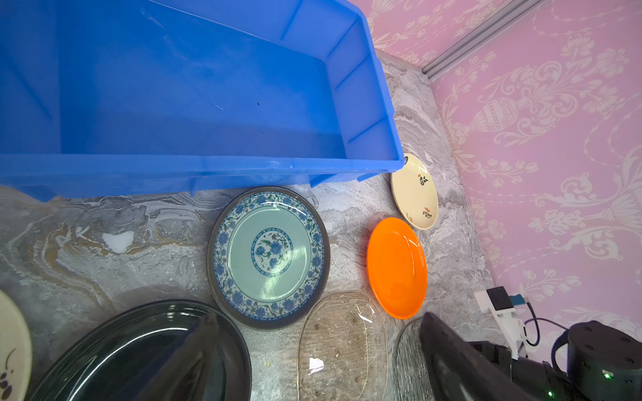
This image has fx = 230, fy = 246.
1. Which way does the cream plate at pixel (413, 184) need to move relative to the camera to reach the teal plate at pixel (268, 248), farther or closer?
Closer.
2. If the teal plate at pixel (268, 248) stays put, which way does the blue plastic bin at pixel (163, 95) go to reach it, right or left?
Right.
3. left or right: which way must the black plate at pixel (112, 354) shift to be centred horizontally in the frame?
Right.
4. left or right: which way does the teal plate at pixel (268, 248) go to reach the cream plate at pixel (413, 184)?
Right.
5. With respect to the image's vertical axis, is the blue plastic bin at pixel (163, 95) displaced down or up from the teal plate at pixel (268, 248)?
Up.
